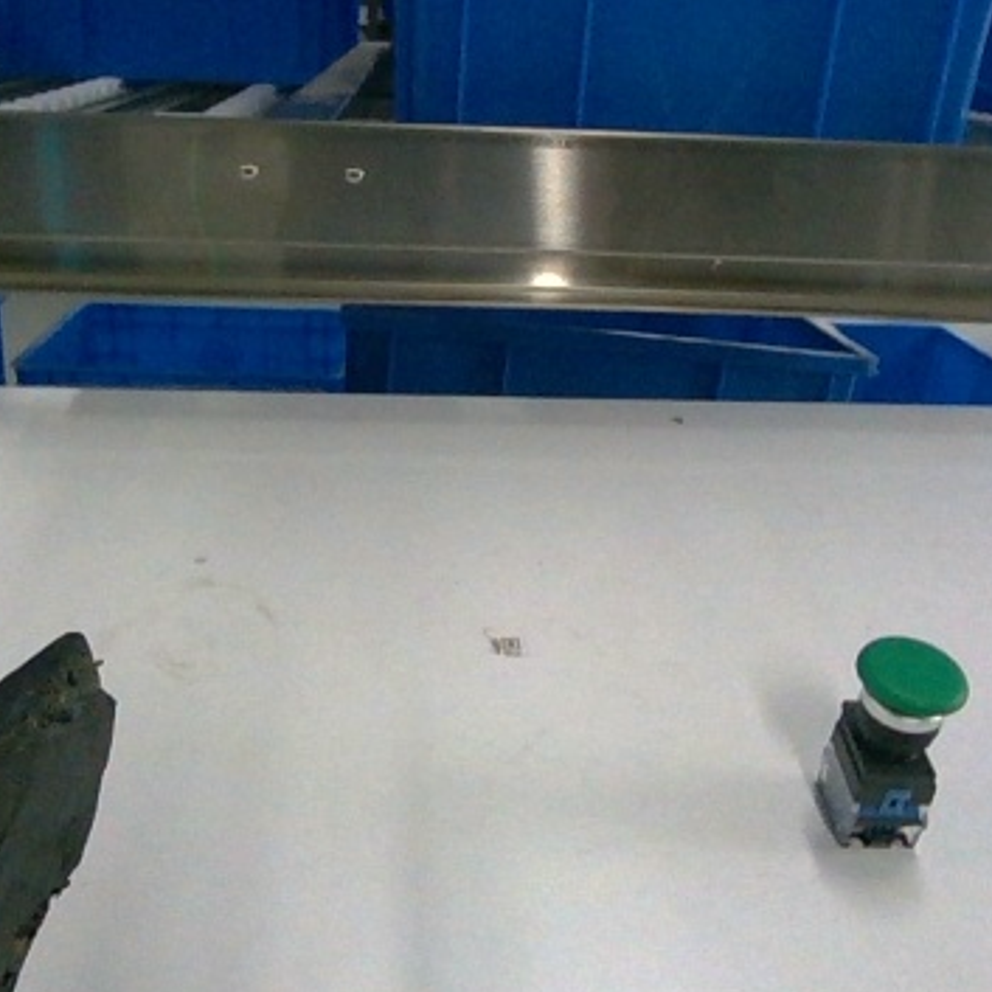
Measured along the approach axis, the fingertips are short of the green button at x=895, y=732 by 203 mm.
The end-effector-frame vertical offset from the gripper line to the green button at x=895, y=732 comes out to 212 mm down.
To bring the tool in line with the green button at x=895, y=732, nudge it right.
